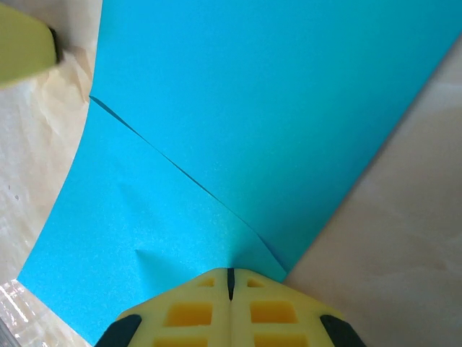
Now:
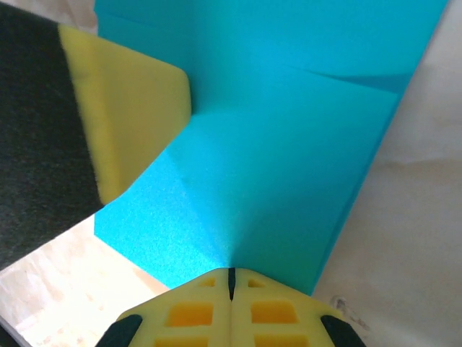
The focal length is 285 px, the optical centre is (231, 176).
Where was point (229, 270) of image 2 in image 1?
on the gripper
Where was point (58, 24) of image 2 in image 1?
moved
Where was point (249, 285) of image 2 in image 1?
on the gripper
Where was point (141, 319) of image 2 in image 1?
on the gripper
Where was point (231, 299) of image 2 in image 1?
on the gripper
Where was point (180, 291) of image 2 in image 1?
on the gripper
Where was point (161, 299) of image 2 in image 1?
on the gripper
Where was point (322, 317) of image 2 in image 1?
on the gripper
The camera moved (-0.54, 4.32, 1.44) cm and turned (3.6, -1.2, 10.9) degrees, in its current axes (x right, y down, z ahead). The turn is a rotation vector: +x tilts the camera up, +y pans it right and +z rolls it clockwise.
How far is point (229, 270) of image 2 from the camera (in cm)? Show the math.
Same point in image 1: it moves with the camera, so can't triangulate
Depth ≈ 8.8 cm
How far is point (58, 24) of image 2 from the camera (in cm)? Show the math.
Same point in image 1: it moved, so can't triangulate
Depth ≈ 4.7 cm
